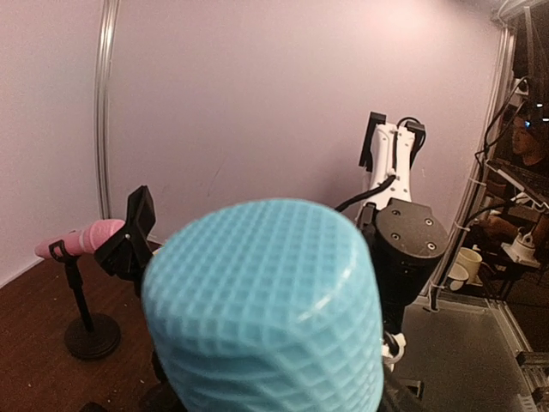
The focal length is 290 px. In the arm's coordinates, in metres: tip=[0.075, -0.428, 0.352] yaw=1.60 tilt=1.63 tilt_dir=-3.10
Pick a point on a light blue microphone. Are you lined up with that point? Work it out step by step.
Light blue microphone: pixel (302, 318)
Where the gripper would land if lowered straight down: below the image
Gap right in the image ≈ -0.004 m
Gap up in the image ≈ -0.034 m, ignoring height (the point only appears above the landing spot because of the viewpoint)
Image right, in the arm's axes = (cos(yaw), sin(yaw)) = (cos(1.60), sin(1.60)) = (-0.029, 1.000)
Image up, in the arm's axes = (-sin(yaw), cos(yaw)) = (-1.000, -0.029)
Move = gap right × image right + gap up × image up = -0.004 × (-0.029, 1.000) + (-0.034) × (-1.000, -0.029) = (0.034, -0.003) m
Goal = tip + move = (0.075, -0.428) + (0.034, -0.003) = (0.109, -0.431) m
Length of the move = √(0.034² + (-0.003)²) = 0.034 m
Lined up (within 0.02 m)? 0.034 ≥ 0.02, so no
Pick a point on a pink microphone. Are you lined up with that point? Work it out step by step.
Pink microphone: pixel (81, 242)
Where the gripper would land if lowered straight down: below the image
Gap right in the image ≈ -0.253 m
Gap up in the image ≈ 0.204 m
Image right, in the arm's axes = (cos(yaw), sin(yaw)) = (cos(1.60), sin(1.60)) = (-0.029, 1.000)
Image up, in the arm's axes = (-sin(yaw), cos(yaw)) = (-1.000, -0.029)
Move = gap right × image right + gap up × image up = -0.253 × (-0.029, 1.000) + 0.204 × (-1.000, -0.029) = (-0.197, -0.259) m
Goal = tip + move = (0.075, -0.428) + (-0.197, -0.259) = (-0.122, -0.687) m
Length of the move = √((-0.197)² + (-0.259)²) = 0.325 m
Lined up (within 0.02 m)? 0.325 ≥ 0.02, so no
